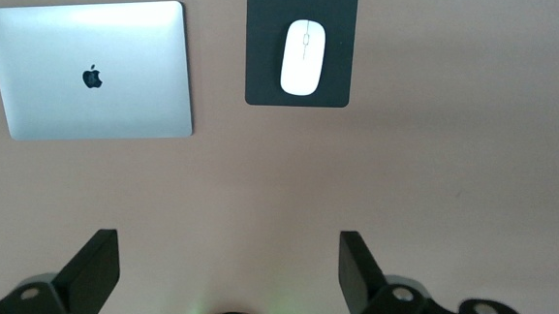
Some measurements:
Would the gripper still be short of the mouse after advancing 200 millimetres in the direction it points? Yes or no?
Yes
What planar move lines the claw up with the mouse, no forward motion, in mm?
Right by 88 millimetres; up by 127 millimetres
